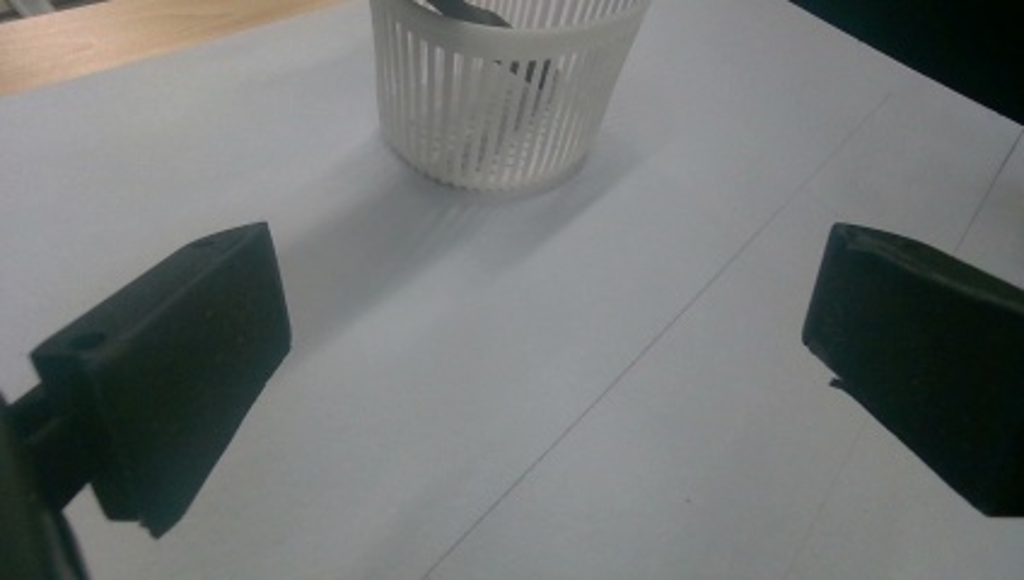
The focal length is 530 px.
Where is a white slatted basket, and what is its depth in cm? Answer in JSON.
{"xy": [491, 93], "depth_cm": 21.7}
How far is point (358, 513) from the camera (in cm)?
17.9
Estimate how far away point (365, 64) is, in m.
0.320
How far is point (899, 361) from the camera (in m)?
0.072
